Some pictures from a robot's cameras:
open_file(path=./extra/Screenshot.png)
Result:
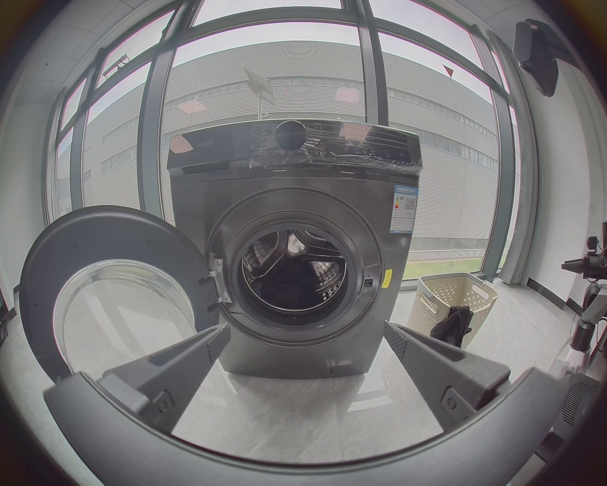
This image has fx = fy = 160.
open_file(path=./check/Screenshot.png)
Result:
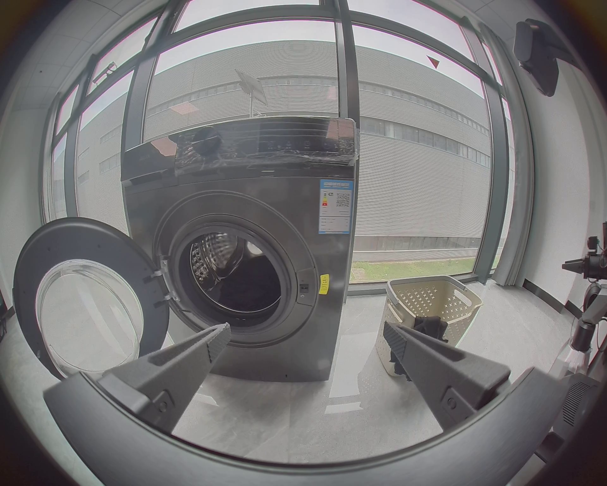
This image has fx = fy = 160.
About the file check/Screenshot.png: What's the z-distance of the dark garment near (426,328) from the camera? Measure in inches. It's roughly 14.7 inches from the lens.
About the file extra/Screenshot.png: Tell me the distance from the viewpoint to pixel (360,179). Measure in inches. Maybe 12.5 inches.
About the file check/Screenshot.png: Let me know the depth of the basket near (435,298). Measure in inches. 25.5 inches or so.
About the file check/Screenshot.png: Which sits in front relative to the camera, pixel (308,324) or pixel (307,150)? Pixel (307,150), it seems.
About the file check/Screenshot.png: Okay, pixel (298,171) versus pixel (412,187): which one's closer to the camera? Pixel (298,171), by the look of it.
